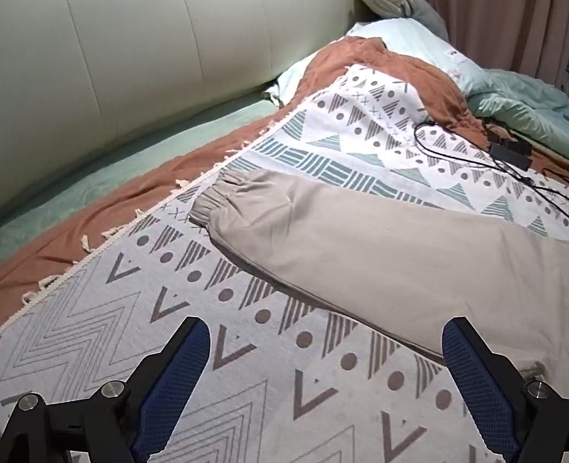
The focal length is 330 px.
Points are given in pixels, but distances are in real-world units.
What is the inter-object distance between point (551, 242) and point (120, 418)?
1.869 ft

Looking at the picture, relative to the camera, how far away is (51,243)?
0.357 metres

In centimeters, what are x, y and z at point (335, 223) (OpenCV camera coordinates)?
(6.6, -1.1, 42.4)

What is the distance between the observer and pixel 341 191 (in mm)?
478

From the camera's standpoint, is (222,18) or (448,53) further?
(448,53)

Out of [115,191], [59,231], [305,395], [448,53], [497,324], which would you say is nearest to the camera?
[305,395]

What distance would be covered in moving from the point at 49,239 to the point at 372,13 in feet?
3.823

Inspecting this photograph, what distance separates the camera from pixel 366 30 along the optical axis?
81.8 centimetres

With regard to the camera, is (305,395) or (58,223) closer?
(305,395)

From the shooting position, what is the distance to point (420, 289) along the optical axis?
0.339 meters

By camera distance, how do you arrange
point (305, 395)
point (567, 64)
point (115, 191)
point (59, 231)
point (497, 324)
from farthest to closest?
point (567, 64) → point (115, 191) → point (59, 231) → point (497, 324) → point (305, 395)

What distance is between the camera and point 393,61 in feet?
2.363

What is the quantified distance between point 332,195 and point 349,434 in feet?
1.072

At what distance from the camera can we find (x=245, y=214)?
399 millimetres

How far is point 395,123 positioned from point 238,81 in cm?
36.1

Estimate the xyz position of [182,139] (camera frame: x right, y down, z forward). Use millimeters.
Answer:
(-202, -178, 615)

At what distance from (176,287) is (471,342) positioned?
11.67 inches

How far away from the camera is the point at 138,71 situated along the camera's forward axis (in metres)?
0.480

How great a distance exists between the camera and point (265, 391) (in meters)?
0.251

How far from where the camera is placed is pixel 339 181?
1.649ft

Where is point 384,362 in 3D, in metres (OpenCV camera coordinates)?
(0.085, 0.114, 0.265)

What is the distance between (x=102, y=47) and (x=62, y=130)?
14.2cm

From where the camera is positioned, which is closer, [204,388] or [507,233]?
[204,388]
